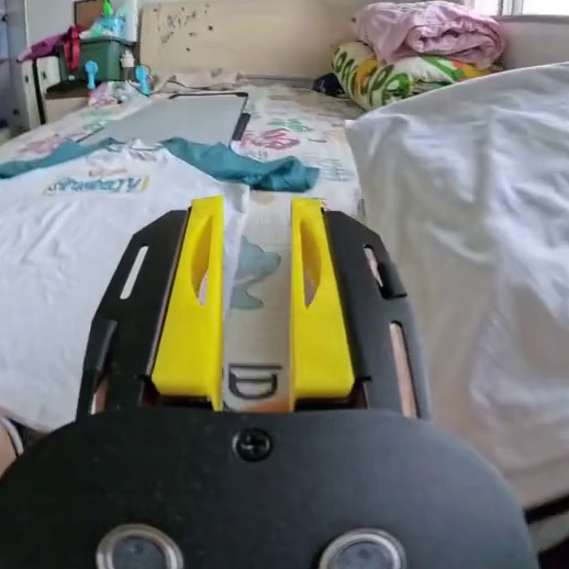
the spot at pixel [508, 334]-to-spot at pixel [14, 101] depth gap - 159.1 centimetres
camera proximity the spot at pixel [363, 54] vs the spot at pixel [405, 82] - the spot at pixel [405, 82]
camera depth of the spot at pixel [483, 236] - 16.7 centimetres
how much farther the spot at pixel [265, 170] is than the spot at pixel [339, 439] - 45.9 centimetres
